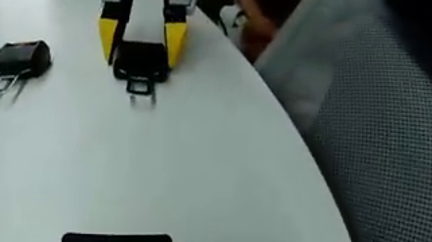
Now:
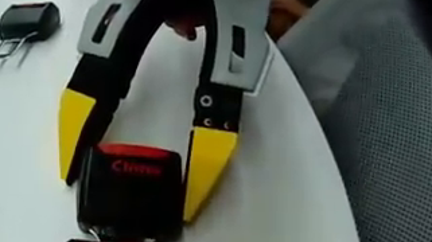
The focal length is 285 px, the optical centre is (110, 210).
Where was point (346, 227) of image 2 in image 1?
[333, 224]
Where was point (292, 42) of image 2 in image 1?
[268, 61]
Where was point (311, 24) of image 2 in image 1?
[283, 41]
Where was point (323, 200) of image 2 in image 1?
[307, 201]
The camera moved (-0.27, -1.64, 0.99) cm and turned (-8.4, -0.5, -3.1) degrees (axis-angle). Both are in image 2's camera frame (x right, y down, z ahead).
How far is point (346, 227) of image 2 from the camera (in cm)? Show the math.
In image 1: (333, 224)
Lens distortion: too large to triangulate
Depth by eye ≈ 14.8 cm
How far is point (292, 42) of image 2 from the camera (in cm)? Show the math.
In image 1: (268, 61)
Lens distortion: too large to triangulate
Depth by eye ≈ 22.2 cm
